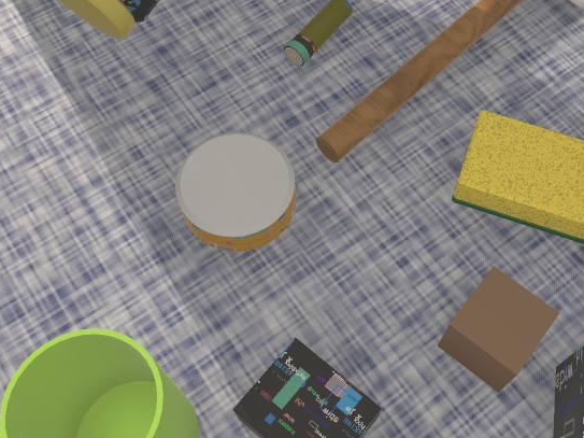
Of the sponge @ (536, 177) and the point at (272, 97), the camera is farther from the point at (272, 97).
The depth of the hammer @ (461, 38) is 22 in.
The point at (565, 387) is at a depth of 17 in.
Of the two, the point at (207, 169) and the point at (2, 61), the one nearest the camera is the point at (207, 169).
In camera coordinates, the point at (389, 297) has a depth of 20 in.
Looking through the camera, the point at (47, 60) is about 24 in away.
